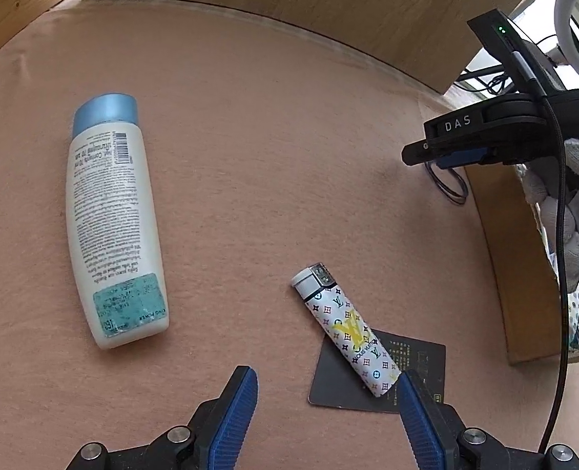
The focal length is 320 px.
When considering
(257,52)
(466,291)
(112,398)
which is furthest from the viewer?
(257,52)

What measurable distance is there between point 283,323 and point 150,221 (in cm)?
8.6

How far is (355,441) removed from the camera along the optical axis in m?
0.14

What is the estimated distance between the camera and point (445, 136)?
178 millimetres

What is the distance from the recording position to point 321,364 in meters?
0.15

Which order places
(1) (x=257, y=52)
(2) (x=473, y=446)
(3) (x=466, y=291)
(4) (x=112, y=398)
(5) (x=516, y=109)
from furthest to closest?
(1) (x=257, y=52), (3) (x=466, y=291), (5) (x=516, y=109), (4) (x=112, y=398), (2) (x=473, y=446)

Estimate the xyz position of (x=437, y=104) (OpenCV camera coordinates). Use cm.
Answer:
(19.4, -18.9, 37.6)

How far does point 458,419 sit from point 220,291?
0.12 meters

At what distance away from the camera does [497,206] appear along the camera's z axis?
0.27 metres

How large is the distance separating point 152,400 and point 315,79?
29.7 cm

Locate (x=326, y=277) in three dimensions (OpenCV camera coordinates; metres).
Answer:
(0.020, 0.023, 0.172)

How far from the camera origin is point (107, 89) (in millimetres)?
195

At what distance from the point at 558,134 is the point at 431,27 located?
332mm

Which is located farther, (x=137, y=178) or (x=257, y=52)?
(x=257, y=52)

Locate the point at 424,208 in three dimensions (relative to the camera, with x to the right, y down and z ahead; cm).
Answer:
(11.4, -2.6, 25.3)

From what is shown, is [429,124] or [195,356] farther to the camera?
[429,124]

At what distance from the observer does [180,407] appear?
0.401 ft

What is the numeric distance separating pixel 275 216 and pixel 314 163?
0.06 m

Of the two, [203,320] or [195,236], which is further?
[195,236]

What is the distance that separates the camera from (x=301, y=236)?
191 millimetres

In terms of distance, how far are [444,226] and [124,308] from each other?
0.25 m

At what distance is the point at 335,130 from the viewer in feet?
0.84

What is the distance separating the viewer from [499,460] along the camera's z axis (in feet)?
0.16
